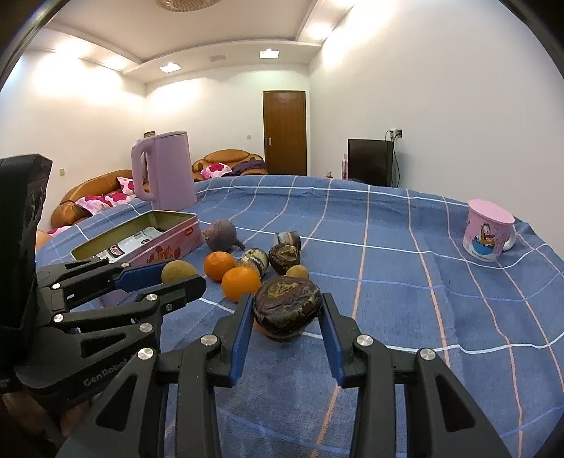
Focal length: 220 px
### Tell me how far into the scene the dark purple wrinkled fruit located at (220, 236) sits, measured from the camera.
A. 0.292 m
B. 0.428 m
A

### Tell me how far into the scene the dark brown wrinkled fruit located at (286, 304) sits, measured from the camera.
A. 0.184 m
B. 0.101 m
B

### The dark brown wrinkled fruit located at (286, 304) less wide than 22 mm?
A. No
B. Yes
A

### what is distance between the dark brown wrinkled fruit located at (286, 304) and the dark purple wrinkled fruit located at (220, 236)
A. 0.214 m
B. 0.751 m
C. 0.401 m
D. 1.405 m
A

